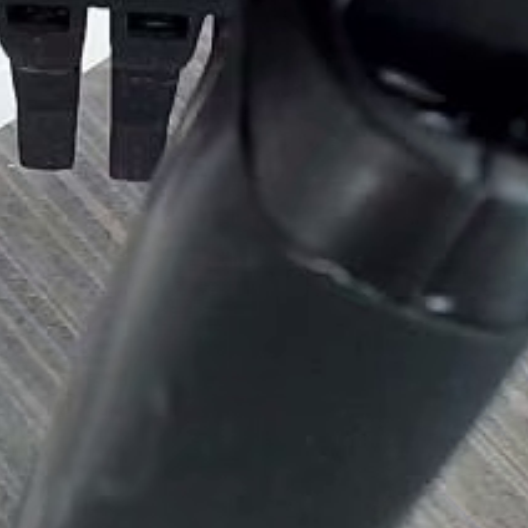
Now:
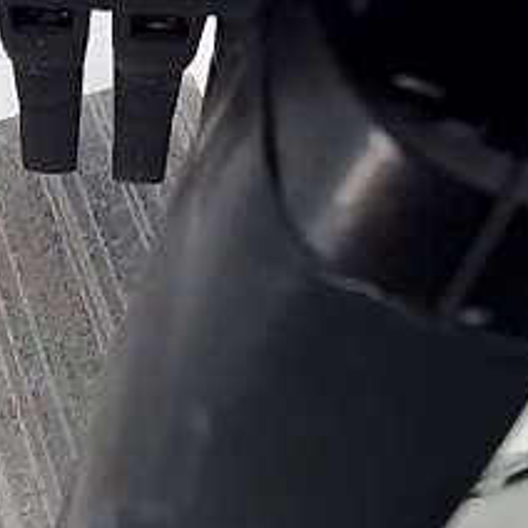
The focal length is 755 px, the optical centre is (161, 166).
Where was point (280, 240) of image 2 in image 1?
on the gripper
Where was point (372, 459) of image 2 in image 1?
on the gripper
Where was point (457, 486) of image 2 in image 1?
on the gripper
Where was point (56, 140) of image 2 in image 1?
on the gripper
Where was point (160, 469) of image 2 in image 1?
on the gripper
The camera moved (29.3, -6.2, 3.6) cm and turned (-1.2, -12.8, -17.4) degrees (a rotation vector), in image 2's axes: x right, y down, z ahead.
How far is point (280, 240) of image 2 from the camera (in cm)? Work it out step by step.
Match in image 1: it moves with the camera, so can't triangulate
Depth ≈ 5.5 cm
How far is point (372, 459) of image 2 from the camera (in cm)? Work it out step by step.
Match in image 1: it moves with the camera, so can't triangulate
Depth ≈ 6.2 cm
